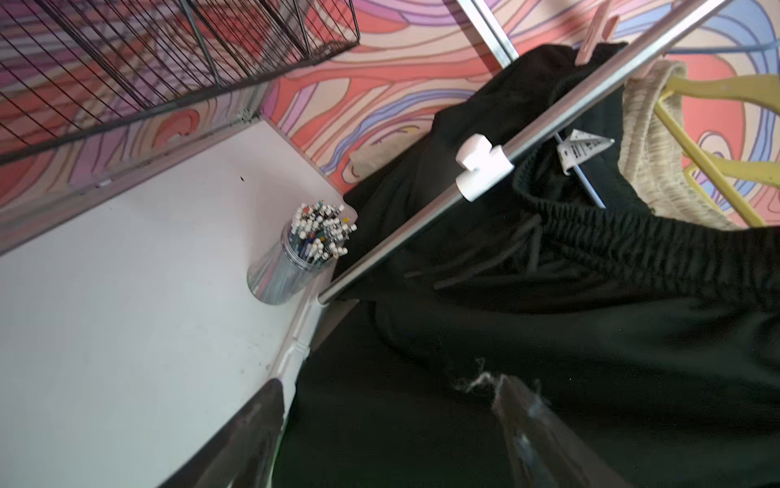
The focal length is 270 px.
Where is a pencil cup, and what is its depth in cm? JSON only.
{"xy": [280, 275], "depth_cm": 39.2}
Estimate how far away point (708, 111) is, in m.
0.47
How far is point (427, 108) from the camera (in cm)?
57.8
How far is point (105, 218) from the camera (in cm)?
36.4
